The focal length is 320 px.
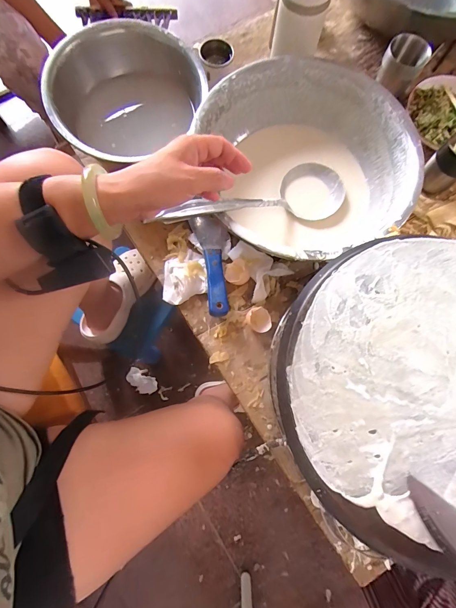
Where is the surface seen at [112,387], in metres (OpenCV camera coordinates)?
(-0.350, 0.254, 0.958)

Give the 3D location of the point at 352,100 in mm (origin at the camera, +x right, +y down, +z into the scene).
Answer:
(215, -352, 550)

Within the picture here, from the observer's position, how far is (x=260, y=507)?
884mm

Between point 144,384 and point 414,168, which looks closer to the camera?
point 414,168

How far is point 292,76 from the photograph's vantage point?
0.549 m

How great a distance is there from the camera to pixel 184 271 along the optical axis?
1.742 feet

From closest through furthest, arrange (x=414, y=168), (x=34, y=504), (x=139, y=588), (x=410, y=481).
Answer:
(x=410, y=481), (x=34, y=504), (x=414, y=168), (x=139, y=588)

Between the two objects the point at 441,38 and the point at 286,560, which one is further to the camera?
the point at 286,560

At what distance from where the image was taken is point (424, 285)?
391mm

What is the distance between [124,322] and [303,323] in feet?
1.726

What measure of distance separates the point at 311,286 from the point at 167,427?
27.8 cm

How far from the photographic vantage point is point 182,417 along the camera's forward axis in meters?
0.466

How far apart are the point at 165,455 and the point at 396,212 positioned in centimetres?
48.7

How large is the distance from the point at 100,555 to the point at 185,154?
465mm

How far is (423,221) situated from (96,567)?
73.4 cm

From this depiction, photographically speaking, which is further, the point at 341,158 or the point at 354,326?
the point at 341,158

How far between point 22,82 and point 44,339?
83.0cm

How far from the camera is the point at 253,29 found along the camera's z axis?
2.237 ft

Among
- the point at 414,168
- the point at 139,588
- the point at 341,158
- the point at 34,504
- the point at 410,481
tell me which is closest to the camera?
the point at 410,481

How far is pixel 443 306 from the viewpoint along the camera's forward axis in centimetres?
38.2

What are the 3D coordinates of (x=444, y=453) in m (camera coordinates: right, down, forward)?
(0.233, 0.162, 0.341)

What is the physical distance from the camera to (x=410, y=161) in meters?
0.502

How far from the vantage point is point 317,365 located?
36.7cm
